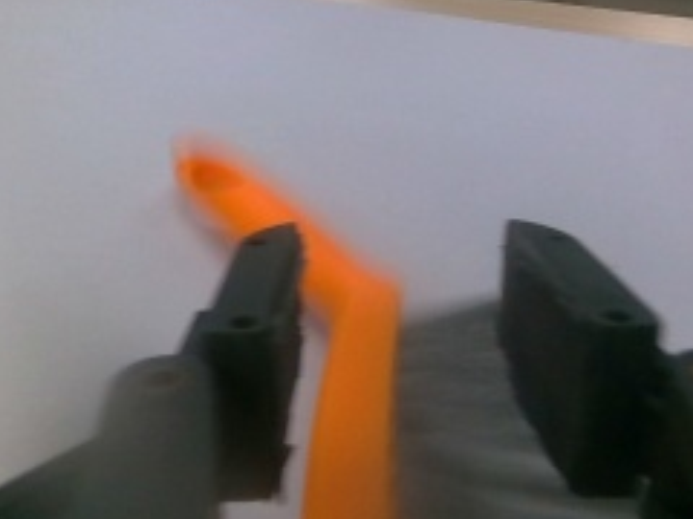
Prompt: Measure the straight-line distance from the spot at pixel column 382, row 90 to the spot at pixel column 648, row 390. Report lengths in cm. Round it.
Response: Approx. 23 centimetres

Prompt: Measure the straight-line distance from the spot at pixel column 558, row 73 to the spot at pixel column 425, row 249. Report lengths in cm. Round it.
Response: Approx. 15 centimetres

Prompt: Measure the straight-line distance from the spot at pixel column 30, row 431 to the spot at pixel column 67, row 85. Report lengths in cm. Round it.
Response: Approx. 20 centimetres

Prompt: What's the depth to the spot at pixel column 293, row 82 (cm)? Round it.
Response: Approx. 29 centimetres

